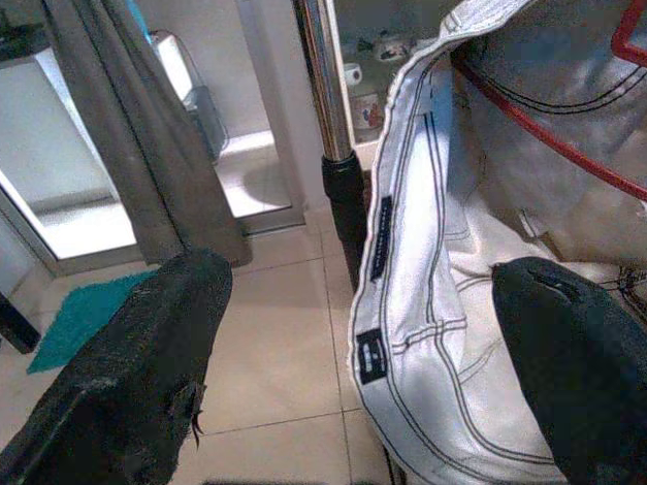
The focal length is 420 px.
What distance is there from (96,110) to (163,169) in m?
0.190

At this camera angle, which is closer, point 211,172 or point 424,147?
point 424,147

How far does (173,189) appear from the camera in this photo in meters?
1.077

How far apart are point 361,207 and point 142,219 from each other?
954mm

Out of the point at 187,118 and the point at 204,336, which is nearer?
the point at 204,336

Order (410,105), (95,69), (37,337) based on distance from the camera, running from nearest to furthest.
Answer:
(410,105)
(95,69)
(37,337)

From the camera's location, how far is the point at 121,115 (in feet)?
3.105

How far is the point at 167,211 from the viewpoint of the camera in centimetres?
112.4

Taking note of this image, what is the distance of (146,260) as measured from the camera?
120.3 centimetres

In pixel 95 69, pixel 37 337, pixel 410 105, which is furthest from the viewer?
pixel 37 337

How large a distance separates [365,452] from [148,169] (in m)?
0.815

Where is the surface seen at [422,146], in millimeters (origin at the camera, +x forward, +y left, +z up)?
(245, -57, 56)

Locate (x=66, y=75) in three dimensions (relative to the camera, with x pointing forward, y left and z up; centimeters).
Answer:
(89.8, 54.9, 35.6)

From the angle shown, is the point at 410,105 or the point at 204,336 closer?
the point at 204,336

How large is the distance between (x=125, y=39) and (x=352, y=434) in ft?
3.114

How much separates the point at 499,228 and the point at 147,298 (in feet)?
0.963

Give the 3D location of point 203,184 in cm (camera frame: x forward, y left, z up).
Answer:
(110.5, 31.4, 15.1)

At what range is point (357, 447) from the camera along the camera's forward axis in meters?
0.852

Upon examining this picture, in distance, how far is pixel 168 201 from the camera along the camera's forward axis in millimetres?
1103

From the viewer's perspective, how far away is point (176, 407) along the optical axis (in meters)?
0.071

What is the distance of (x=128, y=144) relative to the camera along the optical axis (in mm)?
981

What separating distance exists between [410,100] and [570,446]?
7.32 inches

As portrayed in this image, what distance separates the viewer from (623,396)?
2.38 inches
